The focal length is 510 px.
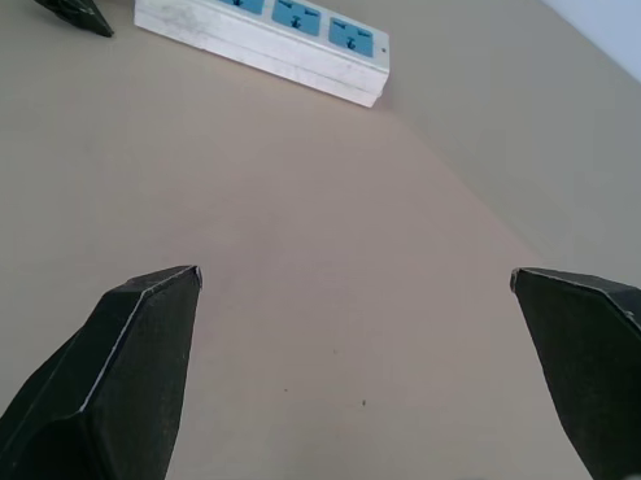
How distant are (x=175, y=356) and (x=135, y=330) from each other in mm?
20

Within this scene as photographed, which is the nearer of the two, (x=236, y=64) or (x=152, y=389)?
(x=152, y=389)

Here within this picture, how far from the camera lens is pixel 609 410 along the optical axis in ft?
0.241

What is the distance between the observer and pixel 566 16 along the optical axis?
0.721 meters

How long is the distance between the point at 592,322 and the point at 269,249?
0.212 metres

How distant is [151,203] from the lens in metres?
0.264

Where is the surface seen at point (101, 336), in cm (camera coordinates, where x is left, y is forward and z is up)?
(2.9, 6.7, -1.3)

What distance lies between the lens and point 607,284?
0.079 m

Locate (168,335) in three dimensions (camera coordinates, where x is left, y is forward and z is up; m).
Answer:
(0.025, 0.084, -0.016)

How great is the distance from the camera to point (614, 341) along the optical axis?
0.072 meters

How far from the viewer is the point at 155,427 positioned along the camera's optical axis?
76 mm

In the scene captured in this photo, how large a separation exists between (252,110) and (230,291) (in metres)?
0.139

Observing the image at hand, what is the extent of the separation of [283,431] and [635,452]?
0.572ft

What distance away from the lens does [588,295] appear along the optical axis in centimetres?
7.8

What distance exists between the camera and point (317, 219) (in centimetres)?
30.4

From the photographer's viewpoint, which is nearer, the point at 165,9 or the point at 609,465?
the point at 609,465

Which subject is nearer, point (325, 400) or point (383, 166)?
point (325, 400)

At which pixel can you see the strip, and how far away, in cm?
(264, 25), 32.3 cm
